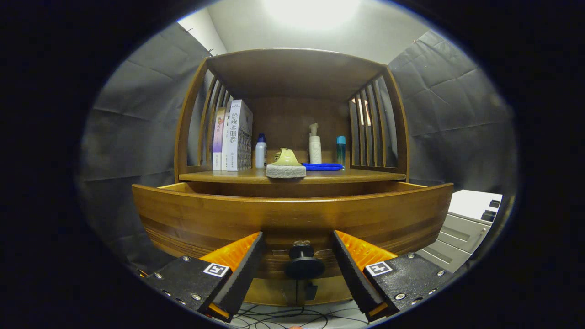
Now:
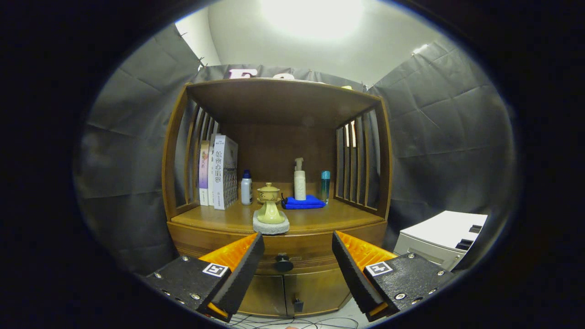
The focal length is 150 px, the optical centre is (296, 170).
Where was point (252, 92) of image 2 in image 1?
[266, 62]
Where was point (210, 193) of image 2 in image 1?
[224, 157]
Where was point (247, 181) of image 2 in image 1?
[262, 144]
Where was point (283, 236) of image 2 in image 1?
[299, 183]
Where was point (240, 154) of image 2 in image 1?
[255, 123]
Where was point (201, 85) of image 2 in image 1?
[217, 57]
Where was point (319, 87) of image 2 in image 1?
[328, 55]
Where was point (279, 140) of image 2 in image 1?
[294, 111]
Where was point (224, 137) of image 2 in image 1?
[240, 101]
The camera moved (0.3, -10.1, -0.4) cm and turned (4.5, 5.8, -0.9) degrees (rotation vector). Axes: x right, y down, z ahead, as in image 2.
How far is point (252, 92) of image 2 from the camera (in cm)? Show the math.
Same point in image 1: (266, 62)
Lens distortion: too large to triangulate
Depth ≈ 33.9 cm
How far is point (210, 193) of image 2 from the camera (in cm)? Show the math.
Same point in image 1: (224, 157)
Lens distortion: too large to triangulate
Depth ≈ 41.0 cm
